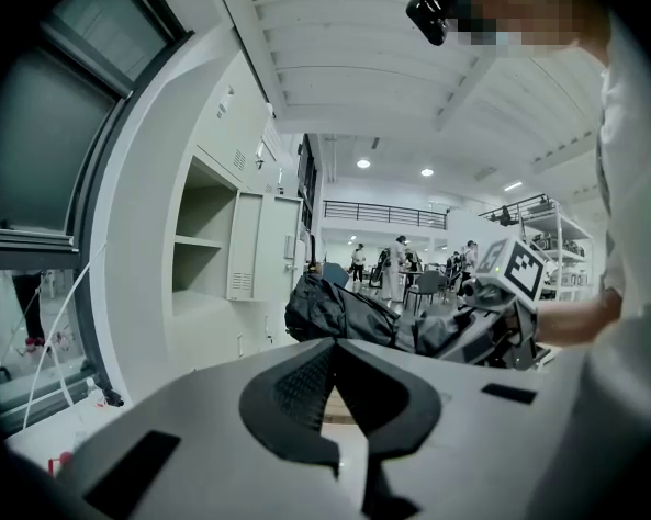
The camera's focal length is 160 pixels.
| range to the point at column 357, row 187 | 350.4 cm. |
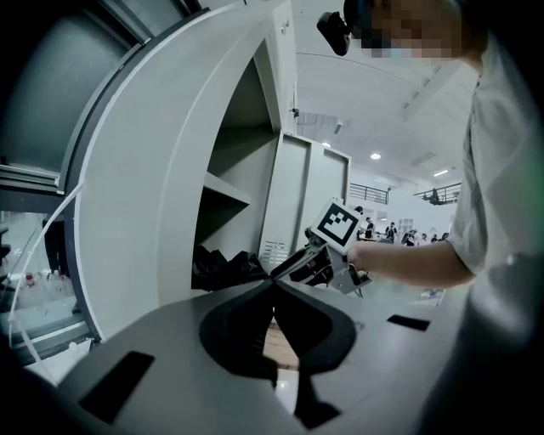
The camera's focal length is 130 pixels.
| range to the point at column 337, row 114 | 141.0 cm. |
